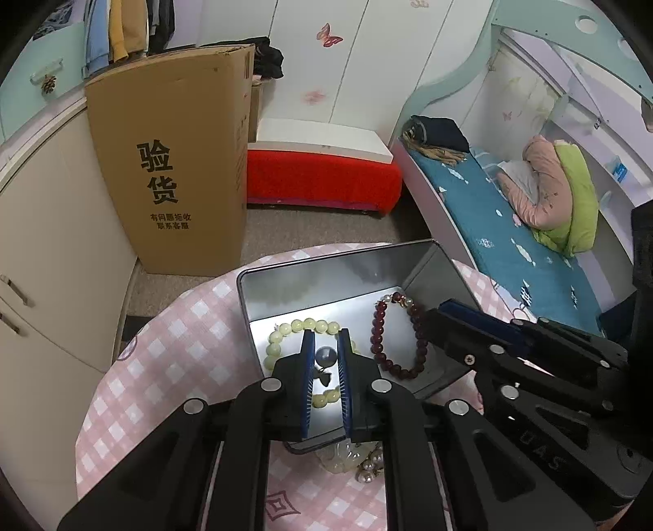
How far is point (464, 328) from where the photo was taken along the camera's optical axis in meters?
0.108

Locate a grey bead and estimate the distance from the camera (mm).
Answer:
[325, 354], 129 mm

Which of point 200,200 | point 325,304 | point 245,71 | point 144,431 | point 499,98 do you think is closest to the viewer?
point 144,431

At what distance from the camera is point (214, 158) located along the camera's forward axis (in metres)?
0.581

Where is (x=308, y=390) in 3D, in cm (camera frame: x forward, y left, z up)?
(8.2, 0.7, -4.1)

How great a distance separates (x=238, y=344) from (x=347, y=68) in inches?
53.11

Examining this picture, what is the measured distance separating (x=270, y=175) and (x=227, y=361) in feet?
3.416

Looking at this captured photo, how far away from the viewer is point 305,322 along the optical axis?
18.7 centimetres

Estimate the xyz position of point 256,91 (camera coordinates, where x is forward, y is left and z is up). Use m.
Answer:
(0.757, 0.273, 0.700)

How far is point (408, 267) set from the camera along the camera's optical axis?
202 millimetres

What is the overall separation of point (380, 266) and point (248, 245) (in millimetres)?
1031

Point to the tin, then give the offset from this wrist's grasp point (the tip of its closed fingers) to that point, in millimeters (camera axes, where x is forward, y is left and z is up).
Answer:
(327, 282), offset (43, 0, 29)

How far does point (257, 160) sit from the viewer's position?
3.207 feet

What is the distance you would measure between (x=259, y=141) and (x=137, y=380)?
1054 mm

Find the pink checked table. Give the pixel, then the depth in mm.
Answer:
[172, 339], 160 mm

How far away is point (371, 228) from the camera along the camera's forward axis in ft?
4.456

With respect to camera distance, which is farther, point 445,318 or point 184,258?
point 184,258

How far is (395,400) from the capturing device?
70mm

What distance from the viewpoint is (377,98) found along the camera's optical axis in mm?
1112
